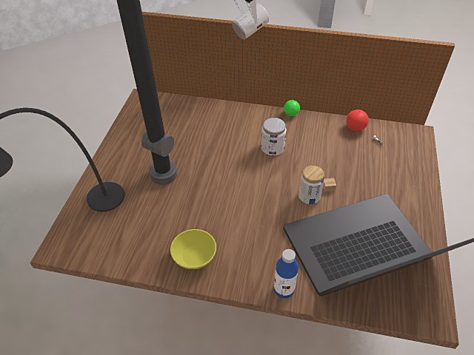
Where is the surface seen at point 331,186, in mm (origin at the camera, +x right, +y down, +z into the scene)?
(286, 26, 1393)

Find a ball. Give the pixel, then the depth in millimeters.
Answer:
[292,108], 1610 millimeters

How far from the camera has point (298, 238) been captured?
127.9 centimetres

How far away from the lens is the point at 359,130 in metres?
1.57

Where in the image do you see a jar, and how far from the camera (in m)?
(311, 184), 1.309 m

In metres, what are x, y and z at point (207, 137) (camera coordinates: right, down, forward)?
(-0.103, -0.136, 1.577)

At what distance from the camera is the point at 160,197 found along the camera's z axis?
55.10 inches

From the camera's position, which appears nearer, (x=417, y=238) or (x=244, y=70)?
(x=417, y=238)

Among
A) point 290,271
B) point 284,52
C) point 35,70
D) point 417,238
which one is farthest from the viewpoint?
point 35,70

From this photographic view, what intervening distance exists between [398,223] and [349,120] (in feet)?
1.38

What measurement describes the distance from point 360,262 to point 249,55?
891 mm

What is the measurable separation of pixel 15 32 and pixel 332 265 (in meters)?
2.77

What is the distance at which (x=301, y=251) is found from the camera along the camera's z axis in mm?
1251

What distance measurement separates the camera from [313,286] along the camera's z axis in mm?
1189

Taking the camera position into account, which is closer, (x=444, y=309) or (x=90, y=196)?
(x=444, y=309)

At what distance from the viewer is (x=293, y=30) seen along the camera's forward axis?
161.3cm

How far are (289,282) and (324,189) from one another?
0.40 metres

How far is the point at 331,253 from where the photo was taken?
1.25 m

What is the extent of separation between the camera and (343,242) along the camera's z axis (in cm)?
126.8
